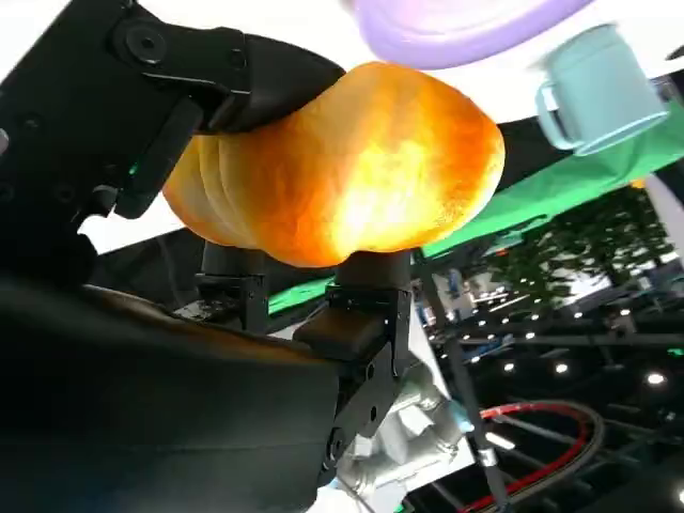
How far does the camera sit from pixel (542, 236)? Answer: 3.95 metres
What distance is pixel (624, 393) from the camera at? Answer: 4.13 metres
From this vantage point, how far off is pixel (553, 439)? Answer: 4.12 metres
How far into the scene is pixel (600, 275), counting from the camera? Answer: 3.94 metres
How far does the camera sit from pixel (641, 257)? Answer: 3.82 metres
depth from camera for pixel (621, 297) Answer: 4.17 metres
